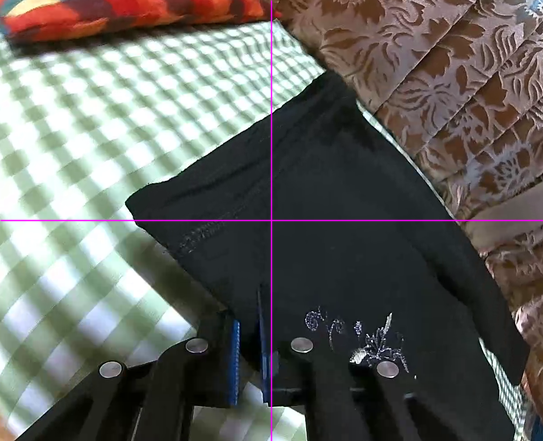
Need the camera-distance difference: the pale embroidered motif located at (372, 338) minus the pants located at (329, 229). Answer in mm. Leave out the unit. -26
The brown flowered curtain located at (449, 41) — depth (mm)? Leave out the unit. 295
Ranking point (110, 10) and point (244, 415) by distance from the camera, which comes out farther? point (110, 10)
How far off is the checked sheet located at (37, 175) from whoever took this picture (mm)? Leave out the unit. 107
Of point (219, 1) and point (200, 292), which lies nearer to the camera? point (200, 292)
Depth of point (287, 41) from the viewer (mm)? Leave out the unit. 402
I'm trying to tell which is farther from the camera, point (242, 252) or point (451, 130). point (451, 130)
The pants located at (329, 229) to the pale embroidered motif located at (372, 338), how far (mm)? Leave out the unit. 77
